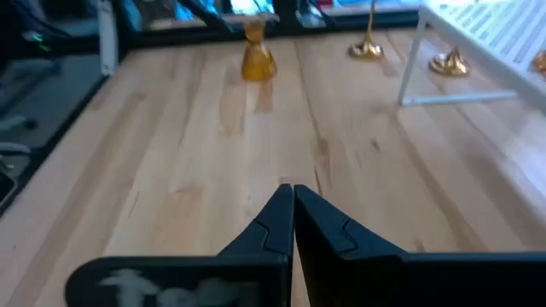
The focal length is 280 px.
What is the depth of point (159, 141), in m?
0.394
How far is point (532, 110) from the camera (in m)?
0.387
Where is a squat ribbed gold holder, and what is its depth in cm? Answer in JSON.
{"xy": [258, 69], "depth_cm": 49.1}
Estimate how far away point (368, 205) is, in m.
0.293
